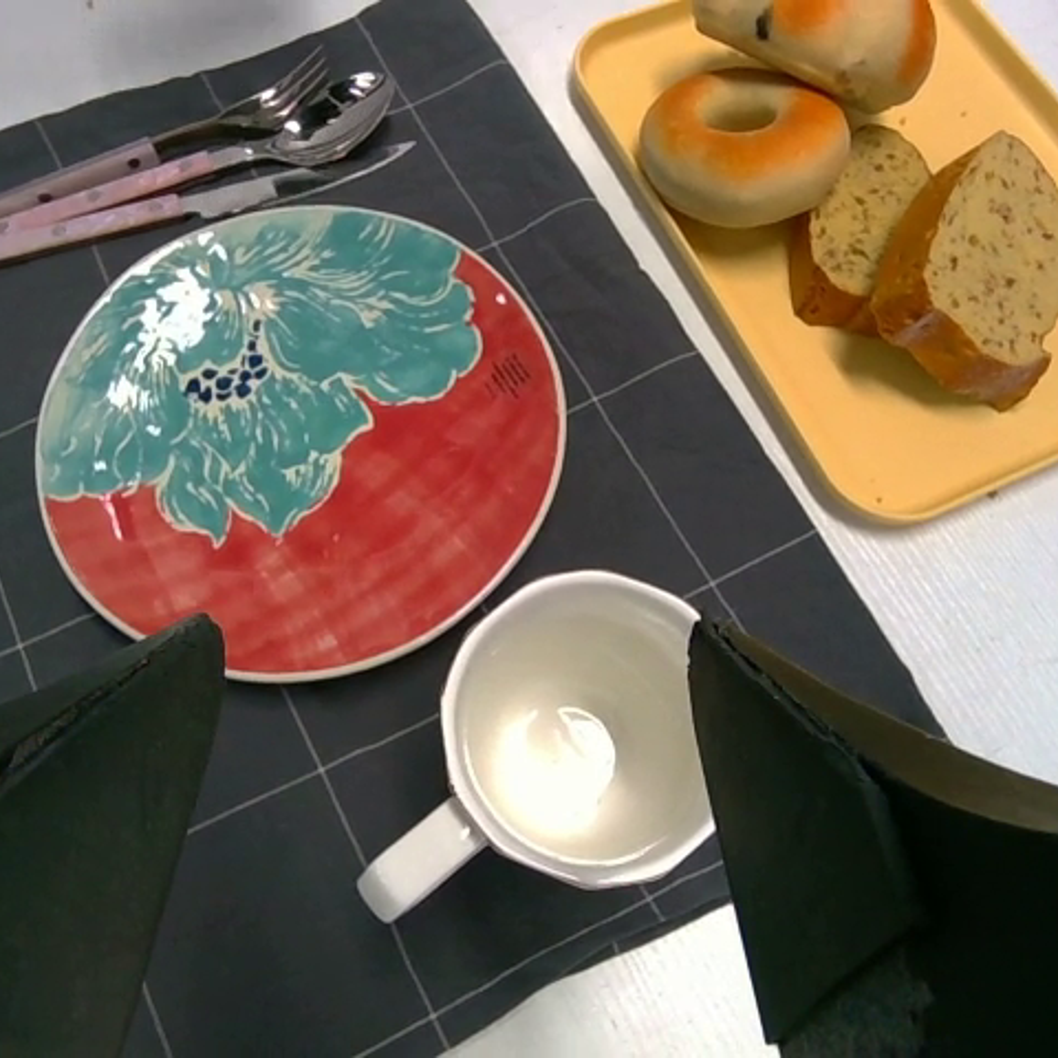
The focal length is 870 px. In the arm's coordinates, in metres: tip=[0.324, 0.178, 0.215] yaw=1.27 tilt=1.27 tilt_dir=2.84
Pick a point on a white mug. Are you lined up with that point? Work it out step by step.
White mug: at (567, 710)
Spot straight below the gripper: (459, 726)
Offset right in the picture ≈ 0.039 m
Offset up in the picture ≈ 0.023 m
Picture right, in the arm's axes = (cos(yaw), sin(yaw)) = (cos(1.27), sin(1.27)) = (0.296, 0.955)
Picture up, in the arm's axes = (-sin(yaw), cos(yaw)) = (-0.955, 0.296)
Move = offset right × picture right + offset up × picture up = 0.039 × (0.296, 0.955) + 0.023 × (-0.955, 0.296) = (-0.010, 0.044) m
Goal = tip + move = (0.324, 0.178) + (-0.010, 0.044) = (0.314, 0.222) m
Length of the move = √((-0.010)² + 0.044²) = 0.045 m
Lined up (within 0.02 m)? 0.045 ≥ 0.02, so no
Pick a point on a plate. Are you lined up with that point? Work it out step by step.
Plate: at (303, 424)
Spot straight below the gripper: (459, 726)
Offset right in the picture ≈ -0.073 m
Offset up in the picture ≈ 0.146 m
Picture right, in the arm's axes = (cos(yaw), sin(yaw)) = (cos(1.27), sin(1.27)) = (0.296, 0.955)
Picture up, in the arm's axes = (-sin(yaw), cos(yaw)) = (-0.955, 0.296)
Move = offset right × picture right + offset up × picture up = -0.073 × (0.296, 0.955) + 0.146 × (-0.955, 0.296) = (-0.161, -0.026) m
Goal = tip + move = (0.324, 0.178) + (-0.161, -0.026) = (0.163, 0.152) m
Length of the move = √((-0.161)² + (-0.026)²) = 0.163 m
Lined up (within 0.02 m)? 0.163 ≥ 0.02, so no
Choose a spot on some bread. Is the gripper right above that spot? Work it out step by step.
Bread: at (973, 287)
Spot straight below the gripper: (459, 726)
Offset right in the picture ≈ 0.208 m
Offset up in the picture ≈ 0.193 m
Picture right, in the arm's axes = (cos(yaw), sin(yaw)) = (cos(1.27), sin(1.27)) = (0.296, 0.955)
Picture up, in the arm's axes = (-sin(yaw), cos(yaw)) = (-0.955, 0.296)
Move = offset right × picture right + offset up × picture up = 0.208 × (0.296, 0.955) + 0.193 × (-0.955, 0.296) = (-0.123, 0.256) m
Goal = tip + move = (0.324, 0.178) + (-0.123, 0.256) = (0.201, 0.434) m
Length of the move = √((-0.123)² + 0.256²) = 0.284 m
Lined up (within 0.02 m)? 0.284 ≥ 0.02, so no
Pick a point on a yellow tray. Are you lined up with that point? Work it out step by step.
Yellow tray: at (895, 446)
Spot straight below the gripper: (459, 726)
Offset right in the picture ≈ 0.190 m
Offset up in the picture ≈ 0.144 m
Picture right, in the arm's axes = (cos(yaw), sin(yaw)) = (cos(1.27), sin(1.27)) = (0.296, 0.955)
Picture up, in the arm's axes = (-sin(yaw), cos(yaw)) = (-0.955, 0.296)
Move = offset right × picture right + offset up × picture up = 0.190 × (0.296, 0.955) + 0.144 × (-0.955, 0.296) = (-0.081, 0.224) m
Goal = tip + move = (0.324, 0.178) + (-0.081, 0.224) = (0.243, 0.402) m
Length of the move = √((-0.081)² + 0.224²) = 0.238 m
Lined up (within 0.02 m)? 0.238 ≥ 0.02, so no
